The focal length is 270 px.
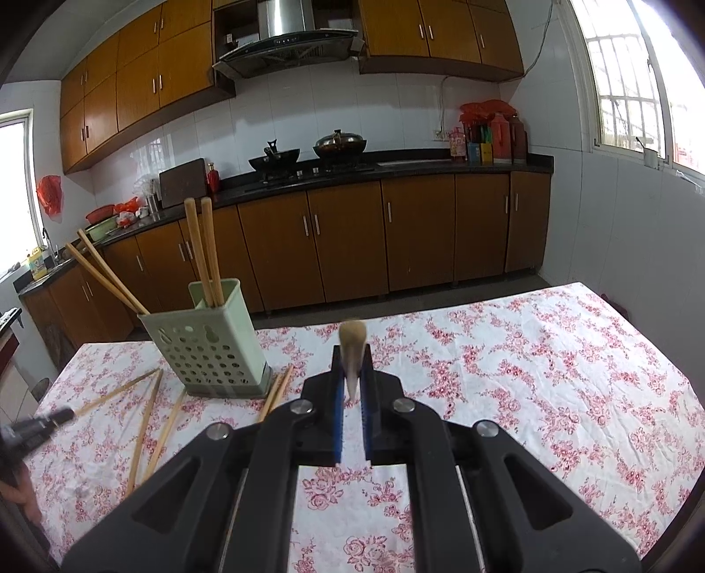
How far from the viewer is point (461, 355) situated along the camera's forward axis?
337mm

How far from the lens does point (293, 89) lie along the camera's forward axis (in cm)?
144.3

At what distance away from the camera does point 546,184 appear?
1304 millimetres

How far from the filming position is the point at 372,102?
1533 mm

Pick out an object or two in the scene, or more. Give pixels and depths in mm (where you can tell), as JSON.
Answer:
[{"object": "pink bottle", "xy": [457, 142], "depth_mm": 1592}, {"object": "colored boxes", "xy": [480, 152], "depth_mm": 1532}, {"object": "yellow bottle", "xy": [38, 263]}]

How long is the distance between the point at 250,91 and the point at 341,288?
1506 millimetres

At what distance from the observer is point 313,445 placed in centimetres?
6.8

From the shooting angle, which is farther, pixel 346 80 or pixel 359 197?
pixel 346 80

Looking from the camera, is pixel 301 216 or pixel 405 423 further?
pixel 301 216

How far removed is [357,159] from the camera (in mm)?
1468

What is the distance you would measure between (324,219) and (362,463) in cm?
124.6

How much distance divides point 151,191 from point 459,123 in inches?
93.71

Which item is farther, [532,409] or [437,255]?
[437,255]

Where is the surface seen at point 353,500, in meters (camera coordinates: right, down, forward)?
(0.002, 0.189, 0.187)

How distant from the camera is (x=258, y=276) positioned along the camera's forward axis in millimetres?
1461

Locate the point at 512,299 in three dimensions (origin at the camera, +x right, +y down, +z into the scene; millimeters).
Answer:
(293, 22, 431)

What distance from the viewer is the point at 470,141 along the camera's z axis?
1.567 metres

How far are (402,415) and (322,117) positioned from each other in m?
1.912
